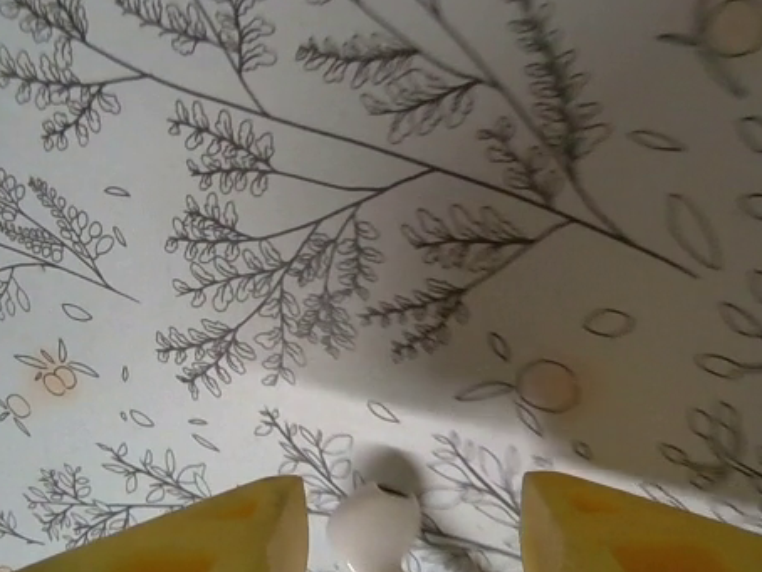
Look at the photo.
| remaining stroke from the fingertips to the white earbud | 1 cm |
